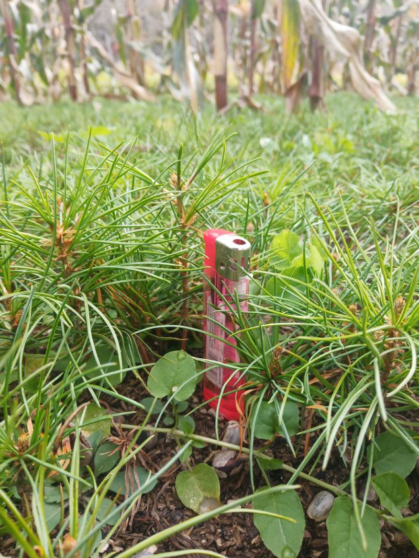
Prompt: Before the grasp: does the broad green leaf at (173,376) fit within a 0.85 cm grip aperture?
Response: no

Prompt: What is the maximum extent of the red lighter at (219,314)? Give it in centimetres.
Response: That's around 8 cm.

